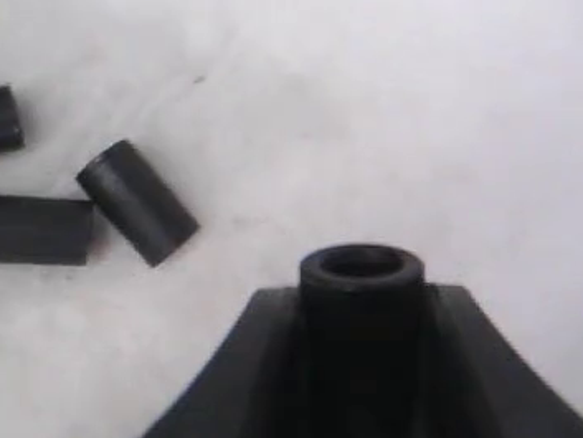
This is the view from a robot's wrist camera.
I need to know: is the point at [316, 412] over 5.2 cm from the camera?
yes

please estimate depth for the loose sleeves near [20, 227]
The camera sees the loose sleeves near [20, 227] at a depth of 26.0 cm.

Tell me which of the point at [293, 271] and the point at [303, 326] sits nearer to the lens.
Between the point at [303, 326] and the point at [293, 271], the nearer to the camera turns out to be the point at [303, 326].

distance from camera to the point at [473, 33]?
Along the camera's viewing axis, the point at [473, 33] is 36.1 cm out.

I'd like to know which is nearer the camera: the point at [537, 326] or the point at [7, 134].
Of the point at [537, 326] and the point at [7, 134], the lower depth value goes to the point at [7, 134].

Depth of the point at [256, 219] from the viewer?
The scene depth at the point at [256, 219] is 30.6 cm.

Estimate the true distance between the point at [537, 326] and the loose sleeves near [20, 227].
The point at [537, 326] and the loose sleeves near [20, 227] sit about 20.4 cm from each other.

